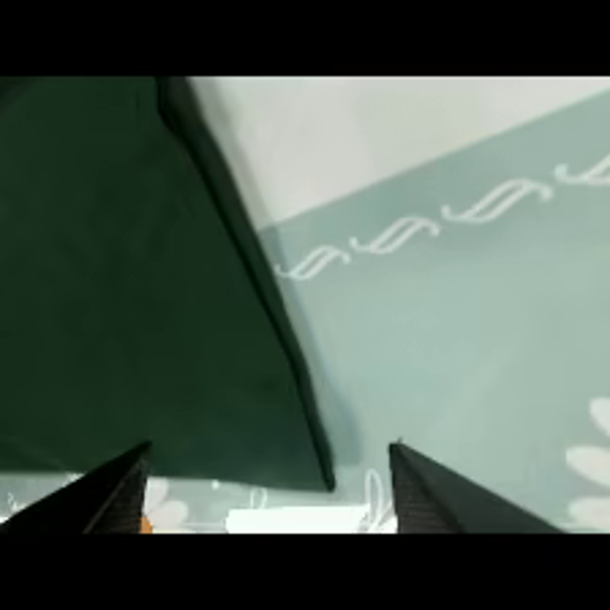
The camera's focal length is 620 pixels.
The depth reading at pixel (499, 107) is 18 cm.
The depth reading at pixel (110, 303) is 32 cm.
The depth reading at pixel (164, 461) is 34 cm.
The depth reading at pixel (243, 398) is 29 cm.
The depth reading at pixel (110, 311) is 32 cm.
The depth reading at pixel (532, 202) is 19 cm.
